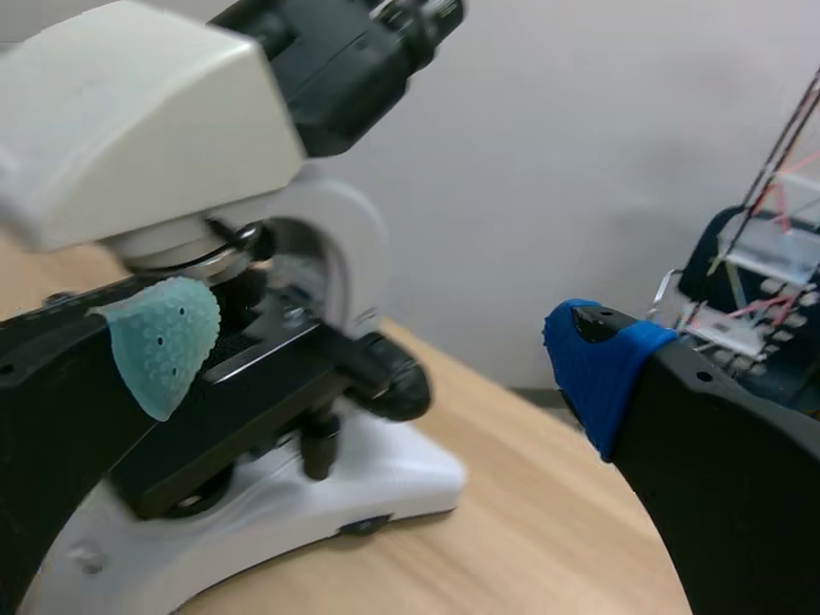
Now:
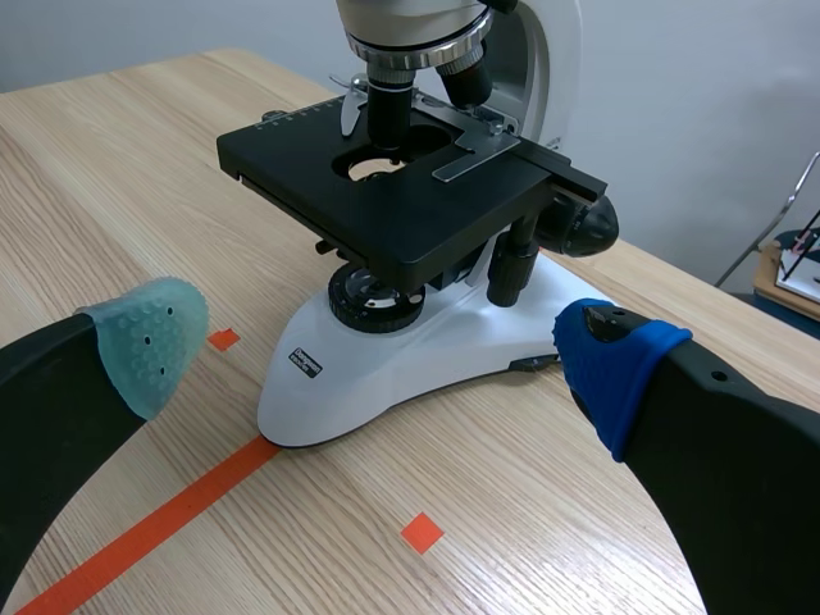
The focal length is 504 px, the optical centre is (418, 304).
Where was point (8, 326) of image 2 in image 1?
out of view
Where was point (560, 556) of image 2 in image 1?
out of view
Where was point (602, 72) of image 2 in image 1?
[484, 194]
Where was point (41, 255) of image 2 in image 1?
out of view
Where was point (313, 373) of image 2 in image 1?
[93, 570]
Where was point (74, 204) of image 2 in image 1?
out of view
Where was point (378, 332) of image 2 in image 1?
[178, 516]
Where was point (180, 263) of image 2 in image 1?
out of view
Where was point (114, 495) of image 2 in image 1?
out of view
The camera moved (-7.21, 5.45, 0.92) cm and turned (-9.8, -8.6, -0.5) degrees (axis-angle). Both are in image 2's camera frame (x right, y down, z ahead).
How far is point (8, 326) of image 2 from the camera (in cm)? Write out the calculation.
In image 1: out of view, so can't triangulate
Depth by eye ≈ 39.2 cm
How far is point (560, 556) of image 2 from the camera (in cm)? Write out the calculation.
In image 1: out of view, so can't triangulate
Depth by eye ≈ 31.1 cm
